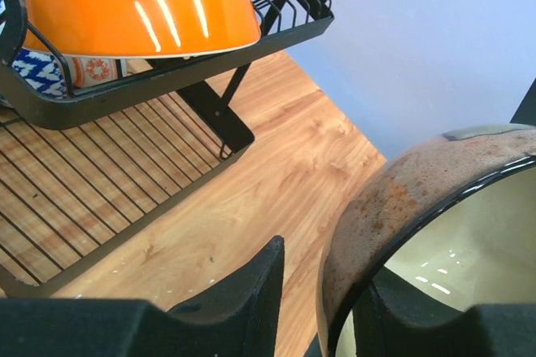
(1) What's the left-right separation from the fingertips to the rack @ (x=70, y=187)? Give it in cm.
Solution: Around 24.9 cm to the left.
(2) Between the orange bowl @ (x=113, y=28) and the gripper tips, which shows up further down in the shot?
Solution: In the shot, the gripper tips appear further down.
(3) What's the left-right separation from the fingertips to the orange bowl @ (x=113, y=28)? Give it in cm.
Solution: Around 8.1 cm to the left.
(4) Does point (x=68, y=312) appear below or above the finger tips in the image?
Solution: Point (x=68, y=312) appears below the finger tips in the image.
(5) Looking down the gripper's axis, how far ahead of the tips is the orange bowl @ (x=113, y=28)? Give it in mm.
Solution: 57 mm ahead.
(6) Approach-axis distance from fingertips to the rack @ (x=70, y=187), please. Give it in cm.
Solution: 14.6 cm from the fingertips.
